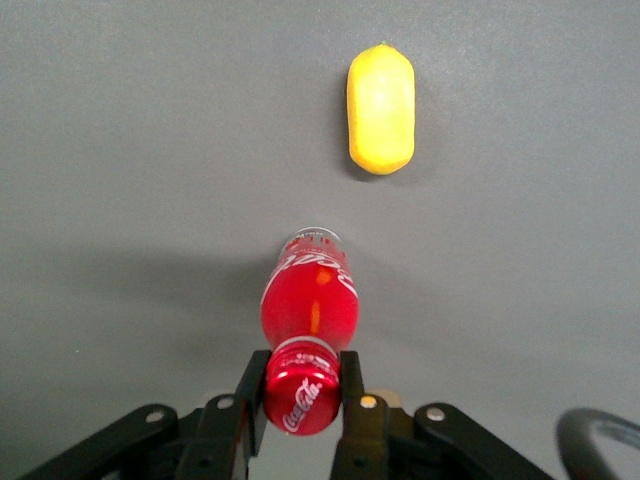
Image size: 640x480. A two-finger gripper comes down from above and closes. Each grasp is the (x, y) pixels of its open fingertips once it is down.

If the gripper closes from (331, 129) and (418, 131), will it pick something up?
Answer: Yes

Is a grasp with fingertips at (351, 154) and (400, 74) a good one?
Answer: No

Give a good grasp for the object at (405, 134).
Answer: [[330, 119], [420, 112]]

